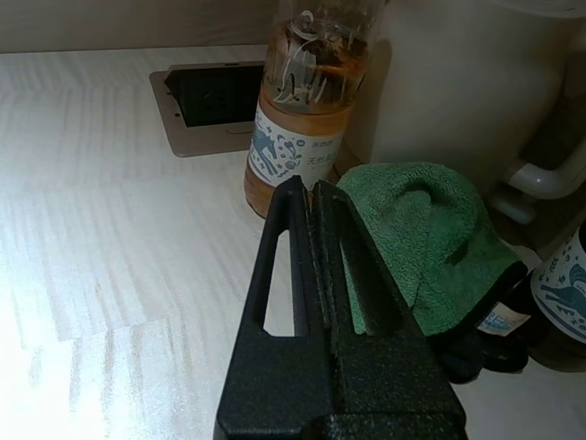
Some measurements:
As seen in the photo, which lies farther from the camera: the surface at column 89, row 396 or the green cloth near column 432, row 241?
Of the surface at column 89, row 396 and the green cloth near column 432, row 241, the camera is farther from the green cloth near column 432, row 241.
Tell me the distance from the camera to the brown-liquid bottle near column 311, row 100. Measure in cm.
The brown-liquid bottle near column 311, row 100 sits 29.1 centimeters from the camera.
Is the surface at column 22, row 45 in excess of 100 centimeters from the lens? Answer yes or no.
no
